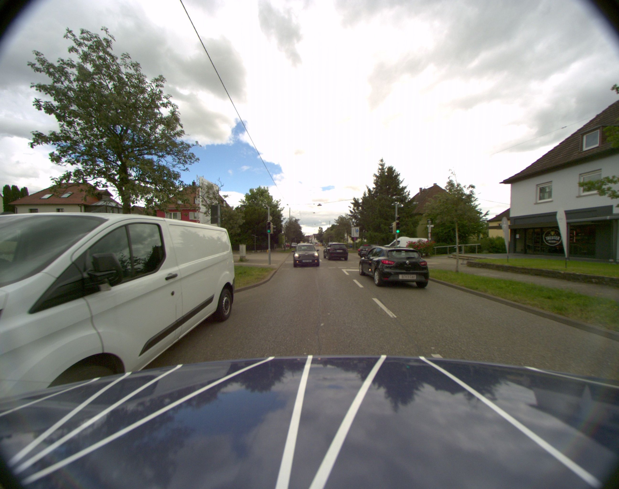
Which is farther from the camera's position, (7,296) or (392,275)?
(392,275)

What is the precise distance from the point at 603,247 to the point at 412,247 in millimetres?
11046

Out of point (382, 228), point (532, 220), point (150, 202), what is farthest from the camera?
point (382, 228)

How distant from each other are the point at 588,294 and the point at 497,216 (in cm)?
4900

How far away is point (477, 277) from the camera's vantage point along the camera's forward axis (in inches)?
388

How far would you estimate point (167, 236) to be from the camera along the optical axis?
2950mm

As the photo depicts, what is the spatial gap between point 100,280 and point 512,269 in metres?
13.7

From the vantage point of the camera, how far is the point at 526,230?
17705 millimetres

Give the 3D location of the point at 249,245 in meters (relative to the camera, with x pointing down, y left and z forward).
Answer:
(-0.19, 9.31, 33.11)

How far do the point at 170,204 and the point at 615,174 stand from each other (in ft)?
72.9

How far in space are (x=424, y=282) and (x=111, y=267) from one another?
7.49m

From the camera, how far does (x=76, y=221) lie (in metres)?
37.8

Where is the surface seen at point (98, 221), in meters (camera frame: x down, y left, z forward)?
(-4.34, 37.08, 37.94)

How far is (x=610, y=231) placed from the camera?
1247 cm

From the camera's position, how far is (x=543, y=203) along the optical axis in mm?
16188

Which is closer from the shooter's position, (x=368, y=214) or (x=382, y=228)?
(x=382, y=228)

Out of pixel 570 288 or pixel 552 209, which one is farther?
pixel 552 209

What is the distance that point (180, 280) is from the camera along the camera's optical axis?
297 centimetres

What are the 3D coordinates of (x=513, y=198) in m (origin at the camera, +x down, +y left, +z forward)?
(-4.12, -17.40, 18.63)

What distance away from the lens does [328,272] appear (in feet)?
40.7

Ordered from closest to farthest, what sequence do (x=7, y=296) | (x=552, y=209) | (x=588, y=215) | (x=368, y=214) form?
1. (x=7, y=296)
2. (x=588, y=215)
3. (x=552, y=209)
4. (x=368, y=214)

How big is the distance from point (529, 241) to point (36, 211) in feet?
229

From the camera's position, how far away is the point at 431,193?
126 feet
